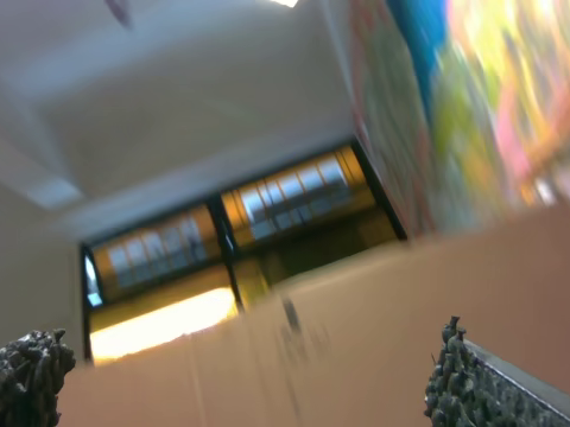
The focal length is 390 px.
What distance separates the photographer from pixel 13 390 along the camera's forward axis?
71 mm

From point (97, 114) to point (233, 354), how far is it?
7.831 feet

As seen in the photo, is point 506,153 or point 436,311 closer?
point 436,311

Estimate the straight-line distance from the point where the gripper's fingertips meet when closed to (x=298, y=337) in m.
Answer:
0.733

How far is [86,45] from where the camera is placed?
7.272 ft

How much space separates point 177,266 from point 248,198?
0.808 m

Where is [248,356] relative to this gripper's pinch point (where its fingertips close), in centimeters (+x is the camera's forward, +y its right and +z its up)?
(70.2, -6.8, -26.3)

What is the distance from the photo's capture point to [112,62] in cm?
234.4

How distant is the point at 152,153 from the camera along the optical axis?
2.838 m

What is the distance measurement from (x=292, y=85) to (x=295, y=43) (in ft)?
0.978

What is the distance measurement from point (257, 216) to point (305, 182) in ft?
1.577

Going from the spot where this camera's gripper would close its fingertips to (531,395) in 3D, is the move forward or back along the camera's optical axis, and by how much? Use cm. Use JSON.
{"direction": "back", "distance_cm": 2.7}

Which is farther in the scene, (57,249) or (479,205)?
(57,249)

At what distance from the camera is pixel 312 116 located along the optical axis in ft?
9.612

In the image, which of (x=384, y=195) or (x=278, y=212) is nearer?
(x=384, y=195)

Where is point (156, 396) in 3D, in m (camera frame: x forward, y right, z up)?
(0.798, -0.275, -0.392)

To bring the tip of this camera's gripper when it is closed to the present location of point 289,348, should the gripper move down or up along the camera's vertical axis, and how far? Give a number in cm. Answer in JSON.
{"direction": "down", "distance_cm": 24.0}

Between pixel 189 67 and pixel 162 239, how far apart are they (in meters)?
1.461

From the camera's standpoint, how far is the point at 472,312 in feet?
2.452

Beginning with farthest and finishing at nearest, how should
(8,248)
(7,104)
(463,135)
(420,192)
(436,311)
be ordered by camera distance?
(8,248), (7,104), (420,192), (463,135), (436,311)

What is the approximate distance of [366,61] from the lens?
6.731 ft

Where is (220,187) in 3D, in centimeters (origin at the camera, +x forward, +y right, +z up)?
(319.5, -54.6, 21.3)

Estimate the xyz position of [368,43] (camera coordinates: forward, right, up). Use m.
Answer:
(1.891, 0.400, 0.823)

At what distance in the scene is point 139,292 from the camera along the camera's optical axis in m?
3.074

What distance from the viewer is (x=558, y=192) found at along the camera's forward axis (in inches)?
35.79

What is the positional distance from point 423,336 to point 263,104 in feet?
7.582

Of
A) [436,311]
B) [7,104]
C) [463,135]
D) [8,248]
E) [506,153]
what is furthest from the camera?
[8,248]
